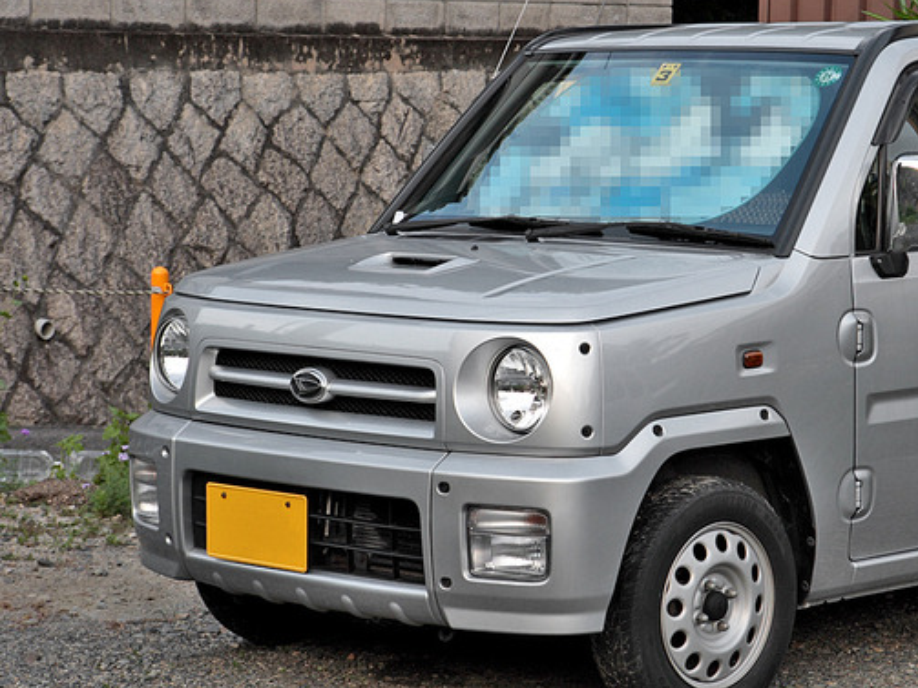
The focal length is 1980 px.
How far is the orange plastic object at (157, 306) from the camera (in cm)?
812.5
